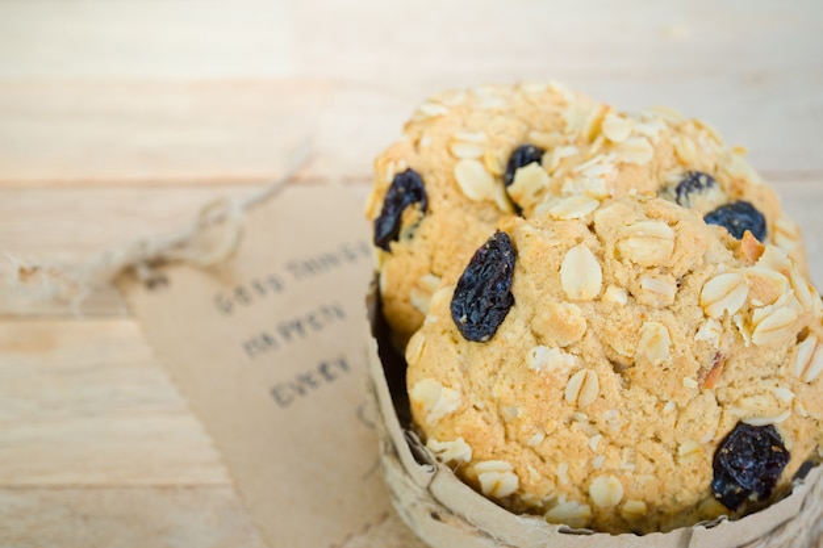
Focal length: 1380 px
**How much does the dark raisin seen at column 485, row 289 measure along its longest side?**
15 millimeters

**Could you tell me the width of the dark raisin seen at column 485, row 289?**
8 millimeters

